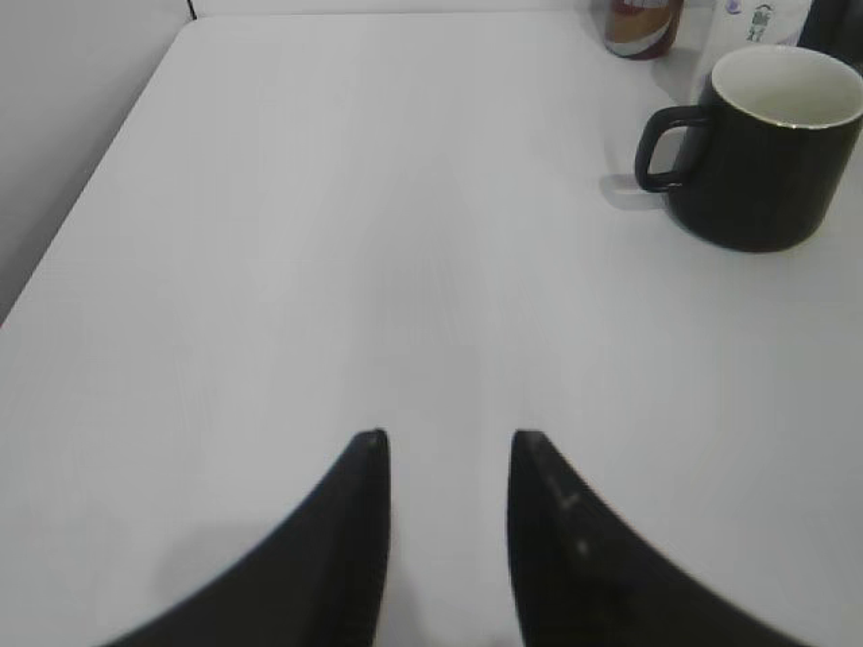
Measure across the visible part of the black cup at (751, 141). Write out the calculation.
Physical span ~ 9.3 cm
Edges: (671, 106), (839, 179)
Span in pixels = sqrt((839 - 671)**2 + (179 - 106)**2) = 183 px
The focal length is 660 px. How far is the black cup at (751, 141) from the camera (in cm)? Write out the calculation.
Depth = focal length * physical span / span in pixels = 660 * 9.3 / 183 = 33.5 cm
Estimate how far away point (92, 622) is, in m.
0.27
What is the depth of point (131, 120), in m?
0.51
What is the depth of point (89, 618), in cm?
27.1
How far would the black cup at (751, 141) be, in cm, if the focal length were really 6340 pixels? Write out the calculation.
Depth = focal length * physical span / span in pixels = 6340 * 9.3 / 183 = 322.2 cm
